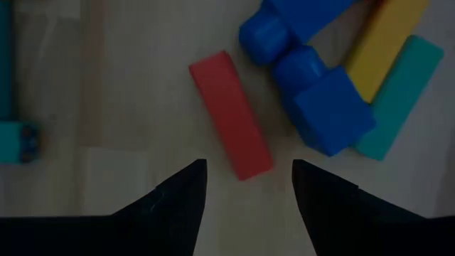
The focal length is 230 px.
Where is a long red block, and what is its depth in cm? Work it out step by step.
Position in the image: (214, 73)
Edges: (207, 58), (258, 173)
Apparent size = √((258 − 207)² + (173 − 58)²) = 126 px
Actual size ≈ 7.3 cm
Distance = focal length × actual size ÷ apparent size = 230 × 7.3 ÷ 126 = 13.3 cm
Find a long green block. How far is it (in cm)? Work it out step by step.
Position in the image: (421, 55)
Edges: (364, 154), (428, 42)
Apparent size = √((428 − 364)² + (154 − 42)²) = 129 px
Actual size ≈ 7.6 cm
Distance = focal length × actual size ÷ apparent size = 230 × 7.6 ÷ 129 = 13.6 cm
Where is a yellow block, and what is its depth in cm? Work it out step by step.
Position in the image: (391, 25)
Edges: (364, 31), (399, 51)
Apparent size = √((399 − 364)² + (51 − 31)²) = 40 px
Actual size ≈ 2.3 cm
Distance = focal length × actual size ÷ apparent size = 230 × 2.3 ÷ 40 = 13.2 cm
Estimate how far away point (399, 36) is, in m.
0.132
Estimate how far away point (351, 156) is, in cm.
15.4
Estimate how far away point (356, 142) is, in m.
0.139
